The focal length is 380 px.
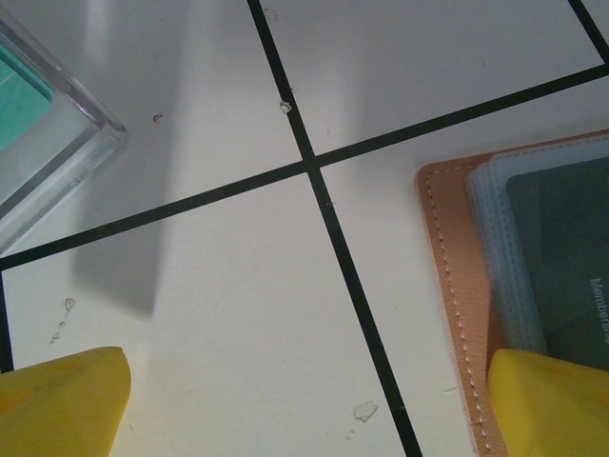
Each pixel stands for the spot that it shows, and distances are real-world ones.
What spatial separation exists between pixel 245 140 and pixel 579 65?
10.7 centimetres

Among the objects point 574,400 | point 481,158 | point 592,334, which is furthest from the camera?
point 481,158

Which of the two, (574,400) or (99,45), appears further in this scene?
(99,45)

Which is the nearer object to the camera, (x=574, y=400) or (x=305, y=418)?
(x=574, y=400)

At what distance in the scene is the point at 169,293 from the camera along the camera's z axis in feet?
0.35

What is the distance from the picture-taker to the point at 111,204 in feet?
0.37

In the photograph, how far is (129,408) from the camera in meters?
0.10

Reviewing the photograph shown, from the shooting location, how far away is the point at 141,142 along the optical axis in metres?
0.12

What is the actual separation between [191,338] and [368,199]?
64 mm

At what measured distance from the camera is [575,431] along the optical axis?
2.61 inches

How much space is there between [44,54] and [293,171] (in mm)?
97

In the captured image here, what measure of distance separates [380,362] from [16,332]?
103 mm

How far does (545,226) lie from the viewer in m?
0.10

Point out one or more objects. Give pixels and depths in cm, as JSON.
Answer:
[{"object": "dark card", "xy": [561, 257], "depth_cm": 9.3}]

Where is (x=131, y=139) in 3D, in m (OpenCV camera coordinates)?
(-0.054, -0.029, 0.119)

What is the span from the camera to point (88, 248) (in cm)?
11.1

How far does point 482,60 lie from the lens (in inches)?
4.69

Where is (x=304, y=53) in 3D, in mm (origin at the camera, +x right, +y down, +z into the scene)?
(1, -58, 123)
